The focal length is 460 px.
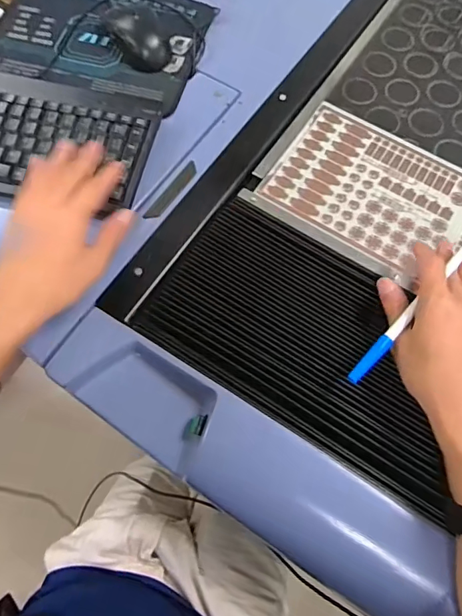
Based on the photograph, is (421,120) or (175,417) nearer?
(175,417)

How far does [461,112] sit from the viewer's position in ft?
1.783

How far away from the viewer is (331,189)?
50.2 centimetres

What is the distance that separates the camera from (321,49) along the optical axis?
0.581 metres

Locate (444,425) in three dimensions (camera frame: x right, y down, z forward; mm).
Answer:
(159, 87, 343)

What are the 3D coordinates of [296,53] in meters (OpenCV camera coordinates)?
(0.082, -0.322, 0.579)

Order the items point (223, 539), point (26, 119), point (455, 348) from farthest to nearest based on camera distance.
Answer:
point (223, 539) → point (26, 119) → point (455, 348)

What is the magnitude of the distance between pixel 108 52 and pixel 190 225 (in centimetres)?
26.7

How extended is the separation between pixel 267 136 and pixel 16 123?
0.887 ft

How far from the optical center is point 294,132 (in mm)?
529

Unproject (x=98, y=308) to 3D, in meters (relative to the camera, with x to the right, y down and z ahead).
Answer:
(-0.126, 0.001, 0.447)

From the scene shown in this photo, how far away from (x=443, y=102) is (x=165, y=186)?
353 millimetres

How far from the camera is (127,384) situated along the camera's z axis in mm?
448

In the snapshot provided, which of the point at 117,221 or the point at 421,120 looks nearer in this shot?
the point at 117,221

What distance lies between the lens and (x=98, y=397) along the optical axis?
44.4 cm

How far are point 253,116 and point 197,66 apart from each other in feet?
0.330

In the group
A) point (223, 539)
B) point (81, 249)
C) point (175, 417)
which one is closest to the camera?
point (81, 249)

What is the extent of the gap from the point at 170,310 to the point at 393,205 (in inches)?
10.33

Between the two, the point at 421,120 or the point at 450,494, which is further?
the point at 421,120

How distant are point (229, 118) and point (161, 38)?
13.6 cm

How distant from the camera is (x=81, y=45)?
22.72 inches

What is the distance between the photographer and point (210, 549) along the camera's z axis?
1.813 ft

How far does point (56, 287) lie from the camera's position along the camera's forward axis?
385 mm
